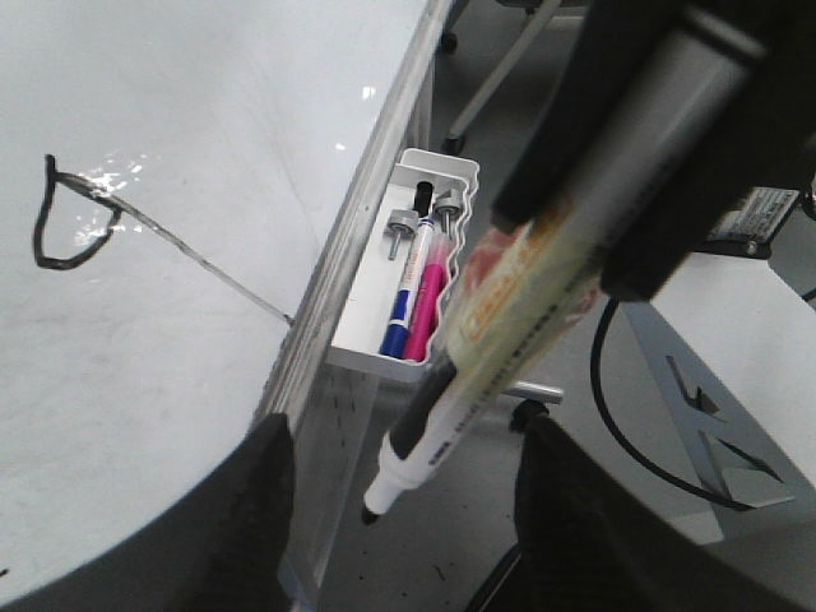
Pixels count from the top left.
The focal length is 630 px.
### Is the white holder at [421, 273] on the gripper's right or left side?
Right

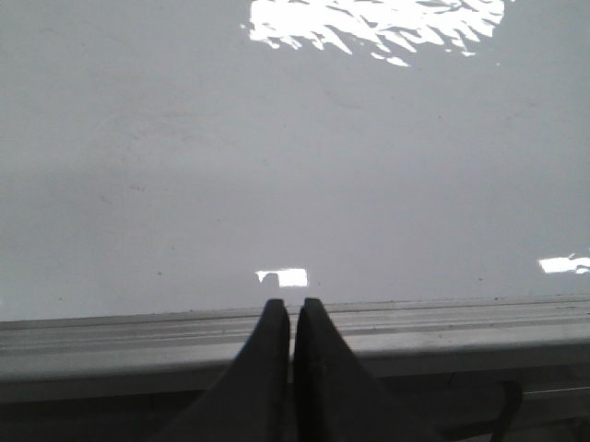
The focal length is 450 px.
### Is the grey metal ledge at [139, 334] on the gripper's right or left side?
Left

